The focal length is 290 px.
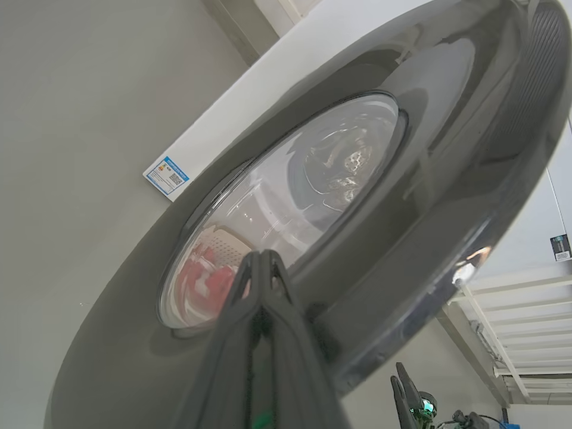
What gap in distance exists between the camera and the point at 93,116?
2.008 feet

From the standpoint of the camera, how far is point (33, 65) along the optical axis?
21.26 inches

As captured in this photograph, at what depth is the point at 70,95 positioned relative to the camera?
0.585 m

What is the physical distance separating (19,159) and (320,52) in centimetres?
55.7

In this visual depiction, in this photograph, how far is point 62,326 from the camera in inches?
18.93

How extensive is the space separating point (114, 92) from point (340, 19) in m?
0.547

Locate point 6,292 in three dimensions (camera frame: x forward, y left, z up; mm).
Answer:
(436, 450, -126)

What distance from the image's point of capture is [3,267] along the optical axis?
1.446ft

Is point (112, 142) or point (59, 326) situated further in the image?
point (112, 142)

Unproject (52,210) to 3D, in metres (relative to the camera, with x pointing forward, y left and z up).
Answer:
(0.514, 0.435, 0.007)

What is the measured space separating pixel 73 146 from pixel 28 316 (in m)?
0.330

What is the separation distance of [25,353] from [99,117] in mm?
479

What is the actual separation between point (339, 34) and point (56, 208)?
0.571 m

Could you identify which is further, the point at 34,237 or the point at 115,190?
the point at 115,190

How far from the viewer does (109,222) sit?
587 millimetres

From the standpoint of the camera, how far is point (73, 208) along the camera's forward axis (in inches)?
21.35

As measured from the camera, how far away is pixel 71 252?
1.713 feet

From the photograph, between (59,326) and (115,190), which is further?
(115,190)

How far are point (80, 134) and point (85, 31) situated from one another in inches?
10.33

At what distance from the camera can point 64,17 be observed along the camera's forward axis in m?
0.604

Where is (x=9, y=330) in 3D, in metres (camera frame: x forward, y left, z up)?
(0.426, 0.434, -0.185)
